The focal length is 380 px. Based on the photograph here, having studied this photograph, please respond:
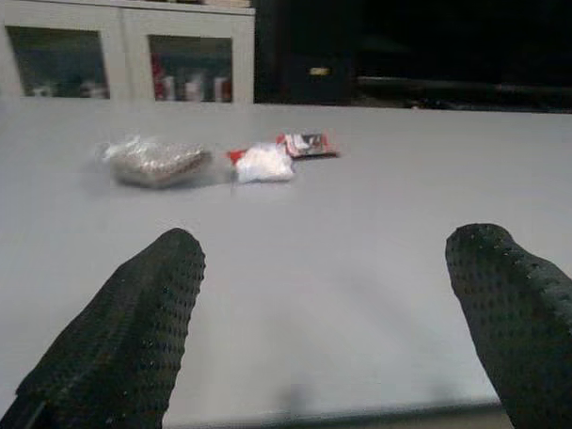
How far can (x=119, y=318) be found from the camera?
63 mm

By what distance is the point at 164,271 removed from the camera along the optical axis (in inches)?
3.03

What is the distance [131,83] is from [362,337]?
107.0 centimetres

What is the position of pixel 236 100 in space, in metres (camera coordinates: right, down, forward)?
(-0.149, -0.343, 1.149)

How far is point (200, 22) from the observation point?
3.403 feet

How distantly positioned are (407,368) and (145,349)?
7.59 inches

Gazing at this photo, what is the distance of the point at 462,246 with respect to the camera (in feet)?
0.30

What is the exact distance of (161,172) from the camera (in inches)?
15.39

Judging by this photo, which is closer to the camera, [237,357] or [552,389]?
[552,389]

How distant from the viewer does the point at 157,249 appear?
0.08 metres

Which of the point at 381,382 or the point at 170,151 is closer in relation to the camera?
the point at 381,382

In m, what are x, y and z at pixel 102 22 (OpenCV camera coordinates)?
(-0.482, -0.504, 1.000)

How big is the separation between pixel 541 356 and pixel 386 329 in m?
0.19

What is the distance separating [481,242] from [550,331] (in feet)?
0.09

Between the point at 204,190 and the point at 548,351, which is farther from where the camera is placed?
the point at 204,190

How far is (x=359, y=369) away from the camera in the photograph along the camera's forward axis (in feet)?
0.71

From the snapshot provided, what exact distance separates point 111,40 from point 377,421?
113.3 cm

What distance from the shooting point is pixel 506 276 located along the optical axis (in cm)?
7.6

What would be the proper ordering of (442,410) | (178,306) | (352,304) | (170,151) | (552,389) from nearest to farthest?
(552,389) < (178,306) < (442,410) < (352,304) < (170,151)

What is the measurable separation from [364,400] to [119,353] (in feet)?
0.58

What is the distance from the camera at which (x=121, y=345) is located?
6.0 centimetres

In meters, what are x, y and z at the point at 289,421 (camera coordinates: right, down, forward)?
(0.002, 0.105, 0.190)

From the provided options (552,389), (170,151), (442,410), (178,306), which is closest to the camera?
(552,389)
